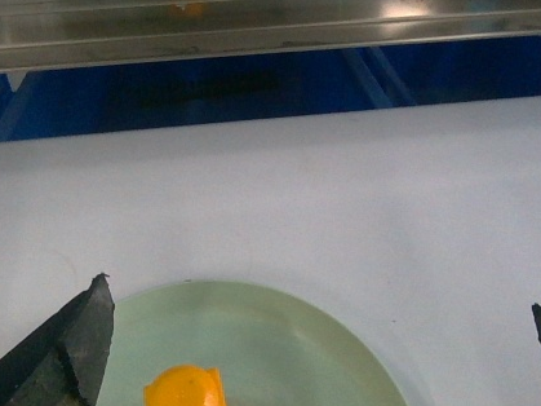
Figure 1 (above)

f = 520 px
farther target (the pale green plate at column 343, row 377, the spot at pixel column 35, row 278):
spot at pixel column 35, row 278
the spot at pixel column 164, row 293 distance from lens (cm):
26.1
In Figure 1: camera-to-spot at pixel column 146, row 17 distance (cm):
27.3
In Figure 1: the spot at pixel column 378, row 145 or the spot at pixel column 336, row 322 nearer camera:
spot at pixel column 336, row 322
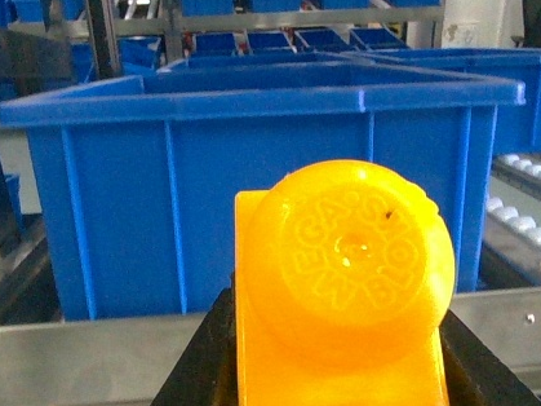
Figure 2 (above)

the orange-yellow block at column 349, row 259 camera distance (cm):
6.7
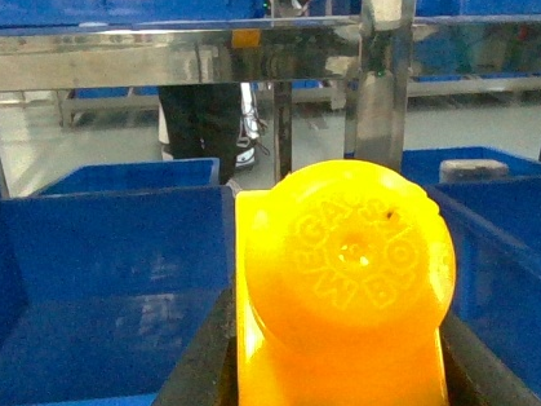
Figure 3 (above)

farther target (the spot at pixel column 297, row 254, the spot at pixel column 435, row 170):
spot at pixel column 435, row 170
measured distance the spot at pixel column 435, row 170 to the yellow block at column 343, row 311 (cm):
124.4
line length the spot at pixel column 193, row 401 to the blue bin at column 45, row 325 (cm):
78.6
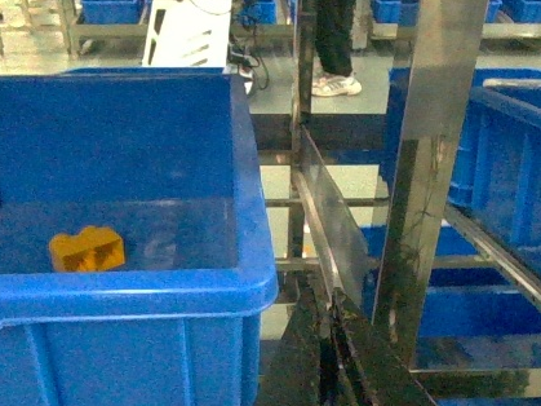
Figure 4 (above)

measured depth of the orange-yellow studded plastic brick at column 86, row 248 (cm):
52.5
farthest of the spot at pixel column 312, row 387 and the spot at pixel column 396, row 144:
spot at pixel column 396, row 144
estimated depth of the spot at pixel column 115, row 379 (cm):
24.3
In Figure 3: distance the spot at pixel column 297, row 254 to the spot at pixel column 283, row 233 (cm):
0.3
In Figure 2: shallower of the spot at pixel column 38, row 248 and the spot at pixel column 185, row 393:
spot at pixel column 185, row 393
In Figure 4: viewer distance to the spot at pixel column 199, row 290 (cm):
22.1
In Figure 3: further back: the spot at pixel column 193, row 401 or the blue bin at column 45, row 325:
blue bin at column 45, row 325
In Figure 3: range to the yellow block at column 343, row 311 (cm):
6.4
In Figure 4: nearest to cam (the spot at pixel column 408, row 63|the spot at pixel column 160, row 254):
spot at pixel column 408, row 63
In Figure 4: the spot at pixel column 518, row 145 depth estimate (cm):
56.6
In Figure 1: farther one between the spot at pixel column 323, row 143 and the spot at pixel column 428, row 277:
spot at pixel column 323, row 143
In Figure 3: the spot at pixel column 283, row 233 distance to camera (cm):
6.5
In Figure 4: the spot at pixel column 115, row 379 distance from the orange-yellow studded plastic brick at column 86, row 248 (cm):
30.5
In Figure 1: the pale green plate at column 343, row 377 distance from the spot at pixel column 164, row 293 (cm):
9.5
